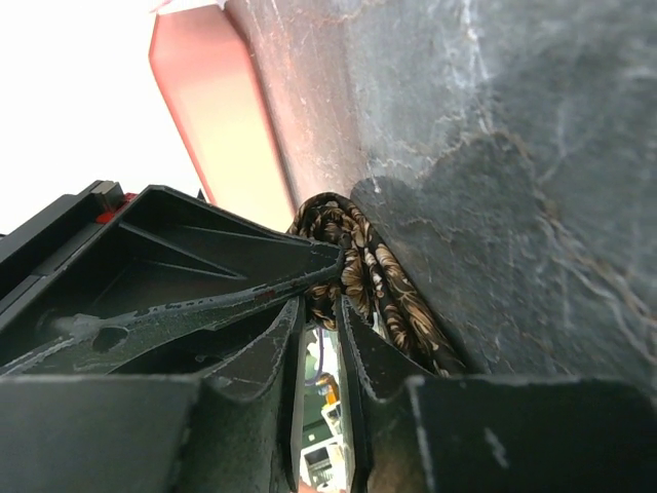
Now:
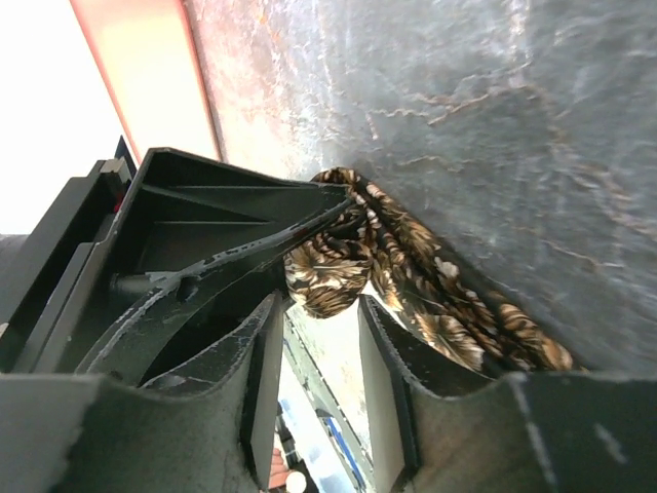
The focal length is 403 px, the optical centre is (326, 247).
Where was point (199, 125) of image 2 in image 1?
[269, 168]
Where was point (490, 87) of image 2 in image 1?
[462, 133]
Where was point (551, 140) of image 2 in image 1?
[541, 213]
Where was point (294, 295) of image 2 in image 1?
moved
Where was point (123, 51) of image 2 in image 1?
[196, 105]
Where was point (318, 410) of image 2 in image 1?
hidden
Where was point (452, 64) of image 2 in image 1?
[422, 103]
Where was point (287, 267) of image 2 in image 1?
hidden
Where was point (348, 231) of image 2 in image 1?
moved
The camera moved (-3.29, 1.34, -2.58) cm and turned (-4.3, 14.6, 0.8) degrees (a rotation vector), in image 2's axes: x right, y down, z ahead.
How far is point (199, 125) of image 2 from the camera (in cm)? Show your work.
Match in image 1: (269, 168)
Lens distortion: small
Corrected for the turn = (269, 168) rotated by (4.3, -14.6, -0.8) degrees = (154, 130)
Parallax in x = 154 - 199 = -45 px
Pixels from centre = 154 - 326 = -172 px
Depth = (focal length * move right - pixels from centre * move ahead) / parallax = (403 * (-3.29) - (-172) * (-2.58)) / (-45) = (-1325.87 - 443.76) / (-45) = -1769.63 / (-45) = 39.3 cm
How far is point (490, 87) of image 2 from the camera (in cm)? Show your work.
Match in image 1: (462, 133)
Lens distortion: small
Corrected for the turn = (462, 133) rotated by (4.3, -14.6, -0.8) degrees = (355, 105)
Parallax in x = 355 - 490 = -135 px
Pixels from centre = 355 - 326 = 29 px
Depth = (focal length * move right - pixels from centre * move ahead) / parallax = (403 * (-3.29) - 29 * (-2.58)) / (-135) = (-1325.87 - (-74.82)) / (-135) = -1251.05 / (-135) = 9.3 cm
